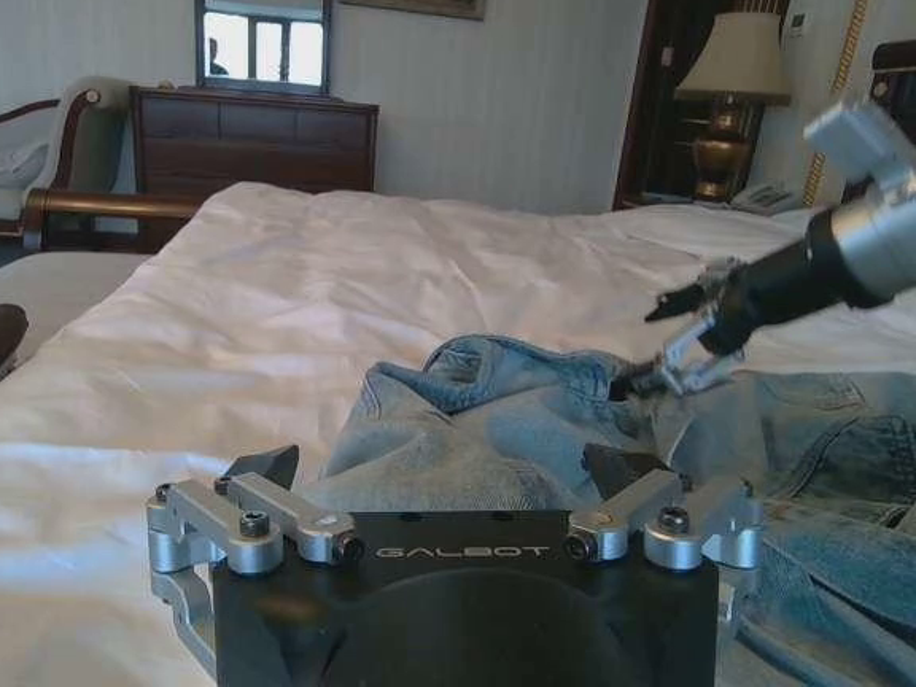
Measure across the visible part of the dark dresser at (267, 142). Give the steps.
Actual size: about 112.2 cm
Edge pixels: (135, 142), (374, 142)
Apparent size = 374 - 135 = 239 px
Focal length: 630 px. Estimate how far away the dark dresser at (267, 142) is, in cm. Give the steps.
Depth = focal length * actual size / apparent size = 630 * 112.2 / 239 = 295.8 cm
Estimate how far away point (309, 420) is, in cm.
47.4
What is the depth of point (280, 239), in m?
1.067
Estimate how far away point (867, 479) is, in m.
0.433
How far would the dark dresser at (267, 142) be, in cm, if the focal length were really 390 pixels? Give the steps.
Depth = focal length * actual size / apparent size = 390 * 112.2 / 239 = 183.1 cm
